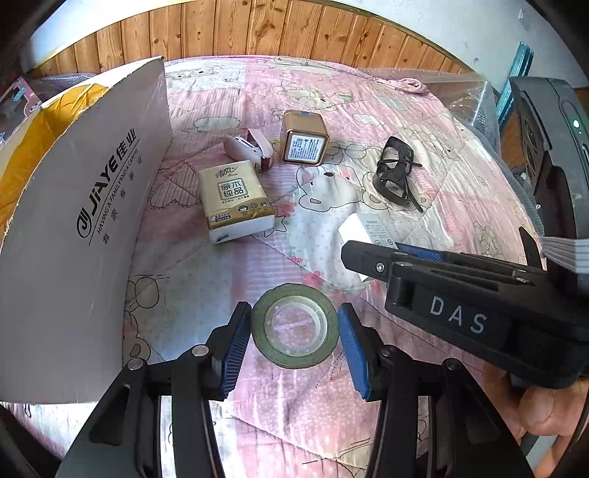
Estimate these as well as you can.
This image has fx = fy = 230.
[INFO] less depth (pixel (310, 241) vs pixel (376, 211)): Pixel (310, 241).
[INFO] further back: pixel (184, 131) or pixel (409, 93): Pixel (409, 93).
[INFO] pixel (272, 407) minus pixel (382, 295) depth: -6 centimeters.
